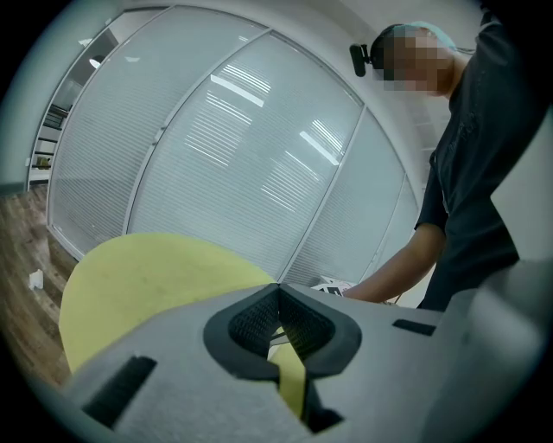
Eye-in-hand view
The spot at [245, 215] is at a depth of 29.4 in.
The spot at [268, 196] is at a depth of 30.2 in.
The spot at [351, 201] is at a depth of 38.9 in.
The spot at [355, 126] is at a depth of 34.2 in.
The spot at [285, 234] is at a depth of 33.8 in.
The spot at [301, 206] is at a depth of 33.6 in.
